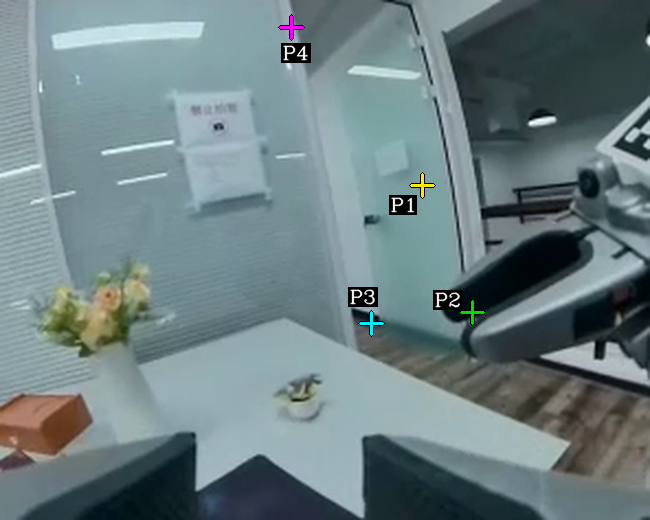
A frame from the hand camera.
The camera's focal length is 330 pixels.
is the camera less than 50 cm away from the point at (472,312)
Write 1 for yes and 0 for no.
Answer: 1
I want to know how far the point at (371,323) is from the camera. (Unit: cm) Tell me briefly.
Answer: The depth at the point at (371,323) is 314 cm.
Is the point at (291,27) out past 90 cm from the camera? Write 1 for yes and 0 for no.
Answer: 1
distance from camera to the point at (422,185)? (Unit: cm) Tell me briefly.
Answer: The point at (422,185) is at a depth of 218 cm.
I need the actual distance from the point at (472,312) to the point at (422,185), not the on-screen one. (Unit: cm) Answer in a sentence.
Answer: In the real scene, the point at (472,312) and the point at (422,185) are separated by 211 cm, point to point.
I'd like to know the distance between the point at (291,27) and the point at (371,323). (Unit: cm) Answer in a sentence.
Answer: The 3D distance between the point at (291,27) and the point at (371,323) comes to 252 cm.
